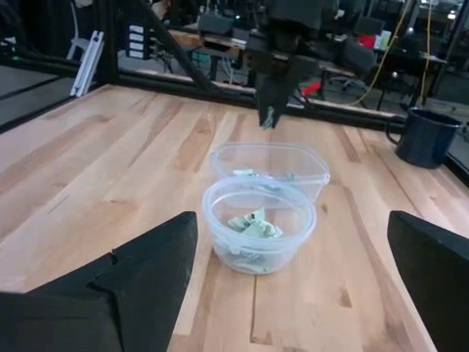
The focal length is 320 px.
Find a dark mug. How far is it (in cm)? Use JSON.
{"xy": [427, 135], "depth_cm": 57.2}
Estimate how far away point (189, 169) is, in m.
0.436
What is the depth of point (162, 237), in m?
0.083
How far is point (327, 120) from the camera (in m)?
0.736
